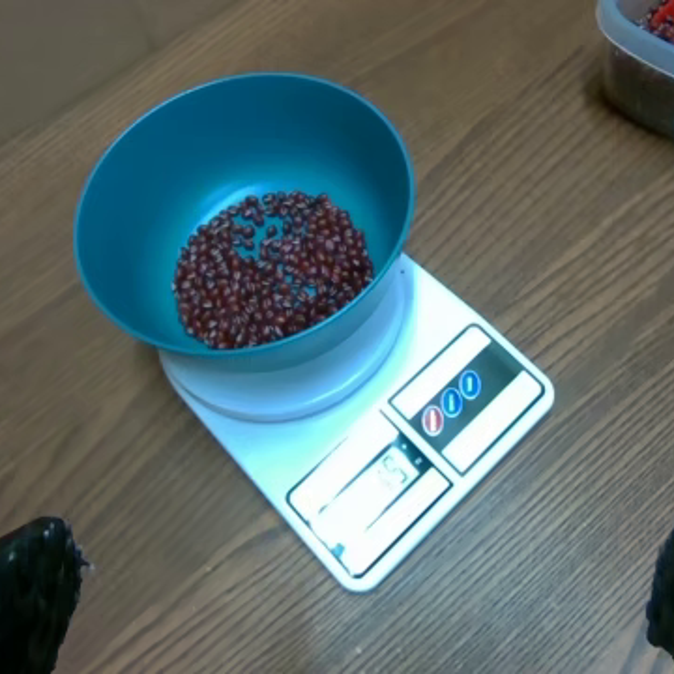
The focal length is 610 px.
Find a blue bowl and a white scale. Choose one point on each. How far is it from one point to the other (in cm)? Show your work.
Blue bowl: pixel (266, 131), depth ≈ 35.4 cm
White scale: pixel (366, 433), depth ≈ 32.1 cm
Offset in the image plane ≈ 18.0 cm
Depth offset = 35.4 - 32.1 = 3.3 cm
Straight-line distance = √(offset in the image plane² + depth offset²) = √(18.0² + 3.3²) = 18.3 cm
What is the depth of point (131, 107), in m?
0.482
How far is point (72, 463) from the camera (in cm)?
35.1
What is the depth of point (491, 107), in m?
0.445
